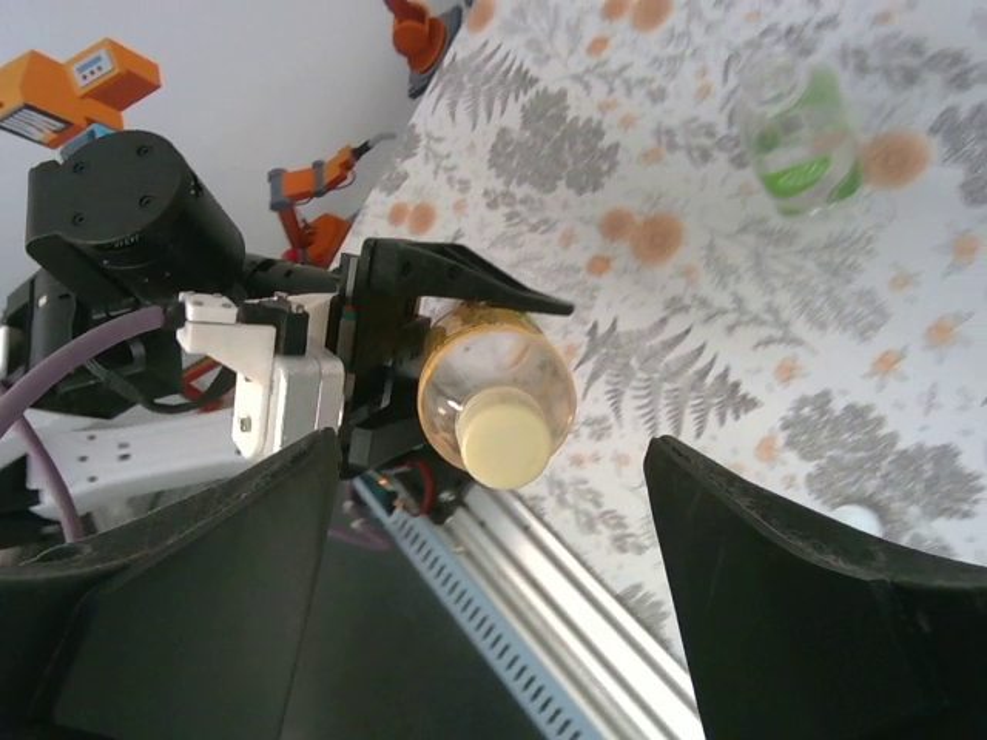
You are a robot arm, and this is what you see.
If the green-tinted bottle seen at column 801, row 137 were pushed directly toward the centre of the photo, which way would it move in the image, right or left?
left
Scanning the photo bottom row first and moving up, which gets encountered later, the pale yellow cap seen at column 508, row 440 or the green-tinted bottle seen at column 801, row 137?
the green-tinted bottle
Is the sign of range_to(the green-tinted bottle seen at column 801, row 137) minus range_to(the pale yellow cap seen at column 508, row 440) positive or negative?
positive
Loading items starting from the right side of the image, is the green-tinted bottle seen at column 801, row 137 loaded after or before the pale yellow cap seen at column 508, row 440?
before
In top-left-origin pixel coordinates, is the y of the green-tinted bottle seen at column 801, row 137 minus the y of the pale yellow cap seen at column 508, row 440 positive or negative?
negative
